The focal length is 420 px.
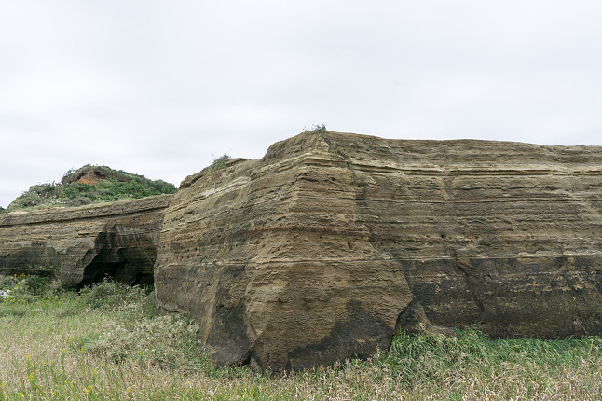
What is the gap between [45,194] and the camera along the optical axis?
84.6ft

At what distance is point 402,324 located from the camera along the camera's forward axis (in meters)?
6.11

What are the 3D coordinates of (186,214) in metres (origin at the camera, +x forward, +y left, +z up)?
(9.90, 2.68, -0.34)

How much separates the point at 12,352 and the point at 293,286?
4693 mm

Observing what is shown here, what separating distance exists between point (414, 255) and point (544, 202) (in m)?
2.68

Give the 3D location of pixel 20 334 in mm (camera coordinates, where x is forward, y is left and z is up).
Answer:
(8543, 5710, -2719)

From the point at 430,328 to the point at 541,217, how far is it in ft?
9.69

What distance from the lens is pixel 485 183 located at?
742cm

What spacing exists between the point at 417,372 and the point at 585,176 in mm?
5299

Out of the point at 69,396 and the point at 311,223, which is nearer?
the point at 69,396

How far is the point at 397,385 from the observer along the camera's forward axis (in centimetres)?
476

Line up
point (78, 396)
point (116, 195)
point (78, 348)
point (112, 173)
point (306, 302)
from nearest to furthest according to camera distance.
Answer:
point (78, 396) < point (306, 302) < point (78, 348) < point (116, 195) < point (112, 173)

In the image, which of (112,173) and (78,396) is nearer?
(78,396)

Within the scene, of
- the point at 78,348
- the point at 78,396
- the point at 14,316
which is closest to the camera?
the point at 78,396

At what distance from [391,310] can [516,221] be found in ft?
9.46

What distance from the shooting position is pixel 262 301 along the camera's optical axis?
5.84 metres

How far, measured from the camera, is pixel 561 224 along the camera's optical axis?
23.9ft

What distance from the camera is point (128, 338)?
7331 mm

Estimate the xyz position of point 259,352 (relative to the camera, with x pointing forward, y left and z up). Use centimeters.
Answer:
(566, 56, -203)

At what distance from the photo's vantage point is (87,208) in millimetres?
15125

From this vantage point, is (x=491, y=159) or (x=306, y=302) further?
(x=491, y=159)

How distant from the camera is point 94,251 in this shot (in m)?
14.2

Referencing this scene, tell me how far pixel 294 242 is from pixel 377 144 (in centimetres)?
262
